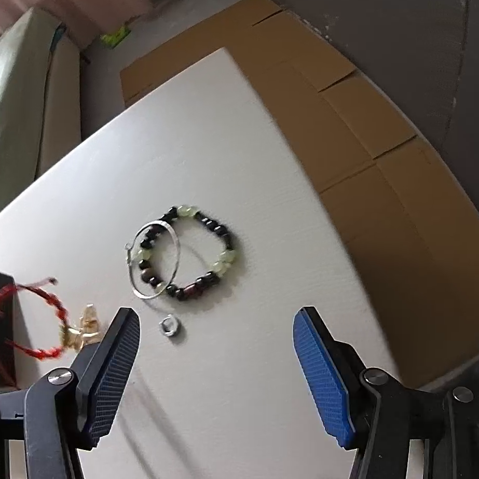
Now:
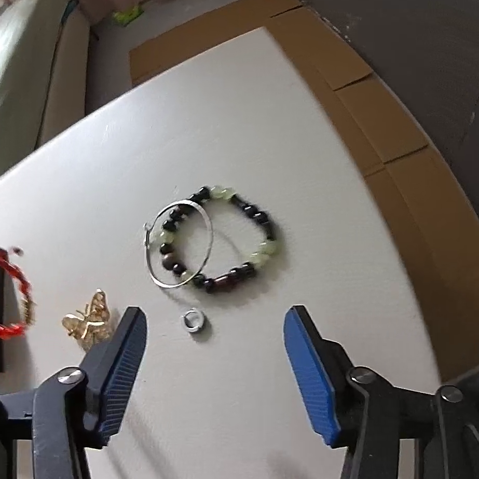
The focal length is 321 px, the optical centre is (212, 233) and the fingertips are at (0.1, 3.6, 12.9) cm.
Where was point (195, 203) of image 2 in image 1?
[165, 223]
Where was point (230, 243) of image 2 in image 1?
[197, 255]
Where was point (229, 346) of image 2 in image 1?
[201, 346]
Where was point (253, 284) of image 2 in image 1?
[217, 290]
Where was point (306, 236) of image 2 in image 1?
[262, 244]
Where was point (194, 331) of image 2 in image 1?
[170, 335]
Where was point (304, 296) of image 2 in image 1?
[261, 298]
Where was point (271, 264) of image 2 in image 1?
[231, 272]
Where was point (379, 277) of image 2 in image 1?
[329, 277]
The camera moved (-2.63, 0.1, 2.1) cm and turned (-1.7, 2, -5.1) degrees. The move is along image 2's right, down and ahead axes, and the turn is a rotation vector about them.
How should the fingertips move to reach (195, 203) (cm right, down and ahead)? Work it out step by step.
Match in image 1: (165, 223)
Lens distortion: small
Without the rotation = (165, 223) rotated by (1.7, -2, 5.1) degrees = (155, 209)
Disparity in x = 155 - 195 = -40 px
Pixels from centre = 155 - 212 = -57 px
Depth = (focal length * move right - pixels from centre * move ahead) / disparity = (321 * (-2.63) - (-57) * 2.1) / (-40) = (-844.23 - (-119.7)) / (-40) = -724.53 / (-40) = 18.1 cm
Right of the camera = (x - centre x) * depth / focal length = (195 - 212) * 18.1 / 321 = -1.0 cm
Down from the camera = (y - centre y) * depth / focal length = (203 - 233) * 18.1 / 321 = -1.7 cm
From the fingertips = (right, down, depth) - fingertips = (-1.0, -1.7, 18.1) - (0.1, 3.6, 12.9) = (-1.1, -5.3, 5.2) cm
Would the fingertips close on that exact spot? no
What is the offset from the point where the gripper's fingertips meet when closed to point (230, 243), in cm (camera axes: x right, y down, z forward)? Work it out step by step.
Match in image 1: (197, 255)
Lens distortion: small
Without the rotation = (197, 255) rotated by (1.7, -2, 5.1) degrees = (184, 244)
Disparity in x = 184 - 230 = -46 px
Pixels from centre = 184 - 212 = -28 px
Depth = (focal length * move right - pixels from centre * move ahead) / disparity = (321 * (-2.63) - (-28) * 2.1) / (-46) = (-844.23 - (-58.8)) / (-46) = -785.43 / (-46) = 17.1 cm
Right of the camera = (x - centre x) * depth / focal length = (230 - 212) * 17.1 / 321 = 1.0 cm
Down from the camera = (y - centre y) * depth / focal length = (243 - 233) * 17.1 / 321 = 0.5 cm
From the fingertips = (right, down, depth) - fingertips = (1.0, 0.5, 17.1) - (0.1, 3.6, 12.9) = (0.9, -3.1, 4.2) cm
Would the fingertips close on that exact spot? no
